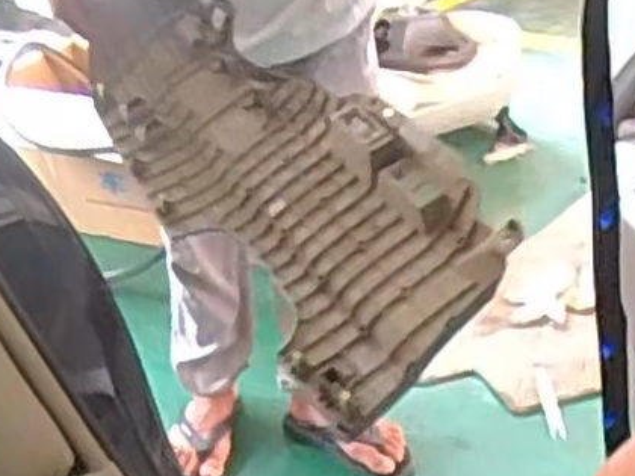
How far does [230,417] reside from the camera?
1.654 metres

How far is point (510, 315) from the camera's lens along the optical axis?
6.279 feet

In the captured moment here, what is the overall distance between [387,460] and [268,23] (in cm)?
69.5

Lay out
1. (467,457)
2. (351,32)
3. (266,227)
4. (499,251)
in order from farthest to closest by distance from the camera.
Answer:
1. (467,457)
2. (351,32)
3. (266,227)
4. (499,251)

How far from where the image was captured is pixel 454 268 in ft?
3.193

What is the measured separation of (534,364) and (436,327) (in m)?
0.889

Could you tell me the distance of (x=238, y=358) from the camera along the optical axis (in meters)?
1.664

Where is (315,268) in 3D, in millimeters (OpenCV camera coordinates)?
(-3, 30, 1027)

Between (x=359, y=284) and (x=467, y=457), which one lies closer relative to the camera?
(x=359, y=284)

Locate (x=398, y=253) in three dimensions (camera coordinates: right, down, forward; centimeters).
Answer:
(7.7, 1.4, 99.8)

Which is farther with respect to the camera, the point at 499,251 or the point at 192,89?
the point at 192,89

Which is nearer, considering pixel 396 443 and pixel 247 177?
pixel 247 177

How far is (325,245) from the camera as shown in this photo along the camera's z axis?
3.400 ft

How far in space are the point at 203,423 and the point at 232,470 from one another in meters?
0.085

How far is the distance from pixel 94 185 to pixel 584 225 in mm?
1010

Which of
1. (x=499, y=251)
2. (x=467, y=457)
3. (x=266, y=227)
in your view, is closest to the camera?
(x=499, y=251)

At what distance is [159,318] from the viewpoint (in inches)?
78.98

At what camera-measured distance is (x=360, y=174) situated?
1.048m

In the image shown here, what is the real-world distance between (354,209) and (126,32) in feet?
1.122

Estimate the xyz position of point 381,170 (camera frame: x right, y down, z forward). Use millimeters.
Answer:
(64, -68, 1032)

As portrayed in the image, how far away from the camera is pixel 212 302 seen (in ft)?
5.206

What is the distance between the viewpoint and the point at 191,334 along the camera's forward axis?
63.73 inches

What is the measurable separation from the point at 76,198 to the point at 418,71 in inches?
31.44
